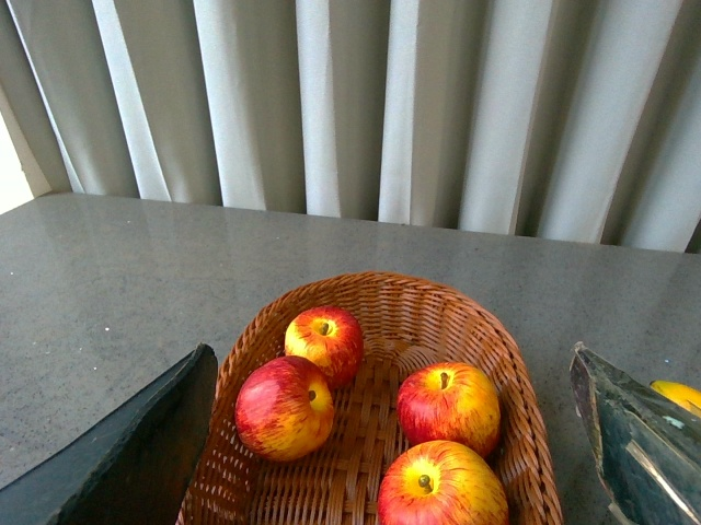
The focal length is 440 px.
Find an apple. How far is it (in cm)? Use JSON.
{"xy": [283, 418], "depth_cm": 29.0}
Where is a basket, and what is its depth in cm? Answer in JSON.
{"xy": [417, 322], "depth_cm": 44.4}
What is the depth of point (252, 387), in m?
0.304
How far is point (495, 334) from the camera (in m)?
0.369
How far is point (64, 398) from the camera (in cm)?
40.1
